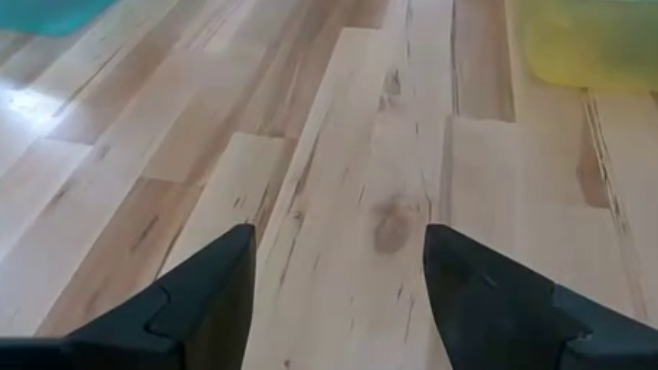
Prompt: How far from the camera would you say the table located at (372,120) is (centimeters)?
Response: about 30.8 centimeters

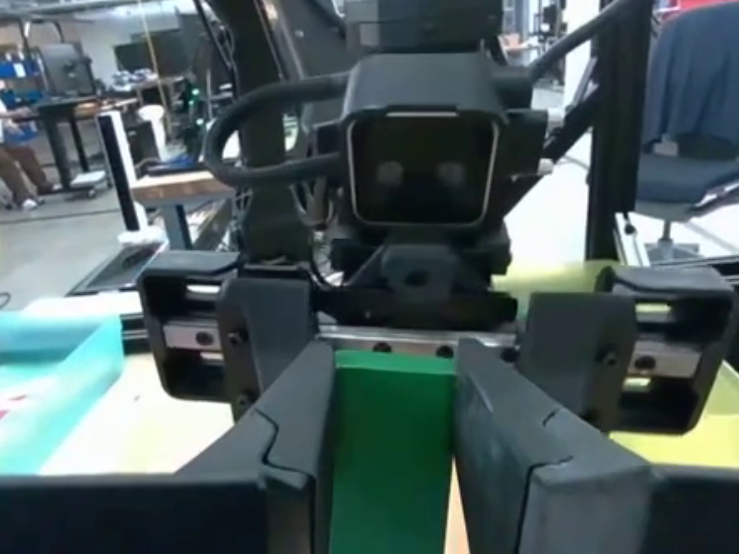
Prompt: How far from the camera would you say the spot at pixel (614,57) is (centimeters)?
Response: about 50.4 centimeters

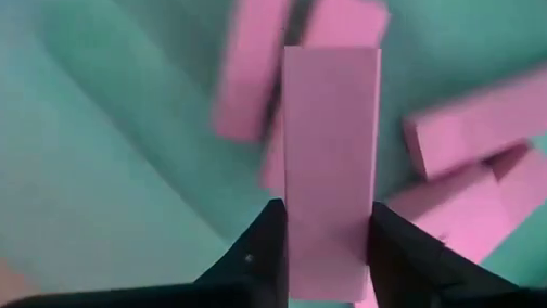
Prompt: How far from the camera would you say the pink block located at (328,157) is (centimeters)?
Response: about 9.0 centimeters

